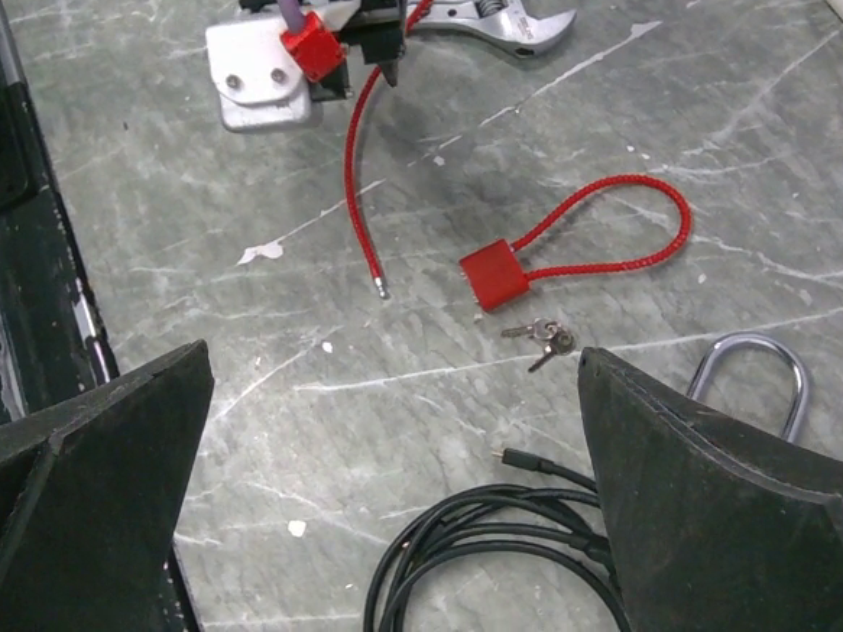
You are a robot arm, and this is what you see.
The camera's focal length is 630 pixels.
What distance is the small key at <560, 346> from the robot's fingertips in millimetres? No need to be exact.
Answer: Roughly 234 mm
